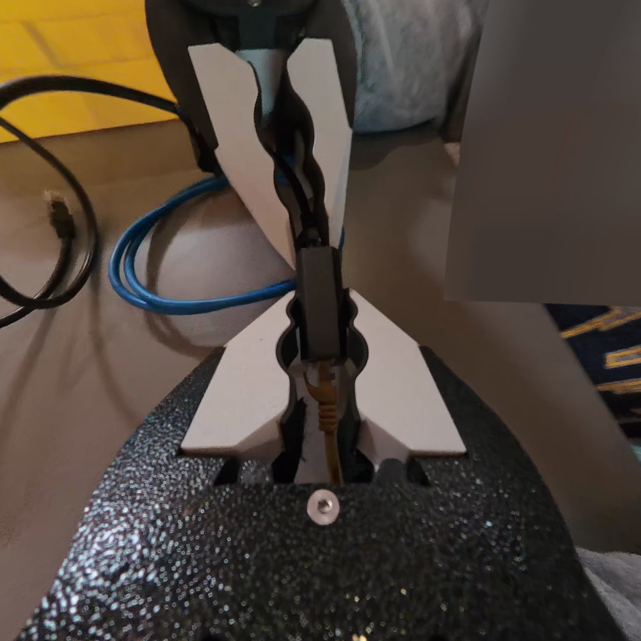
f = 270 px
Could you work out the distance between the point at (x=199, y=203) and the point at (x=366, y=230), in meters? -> 0.142 meters
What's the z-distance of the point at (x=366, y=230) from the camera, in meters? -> 0.220 meters
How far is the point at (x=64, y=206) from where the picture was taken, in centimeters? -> 20.9 centimeters
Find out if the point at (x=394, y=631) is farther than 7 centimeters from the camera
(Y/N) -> N
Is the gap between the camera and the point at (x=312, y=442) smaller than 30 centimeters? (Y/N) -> Y
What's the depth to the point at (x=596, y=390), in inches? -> 6.9 inches
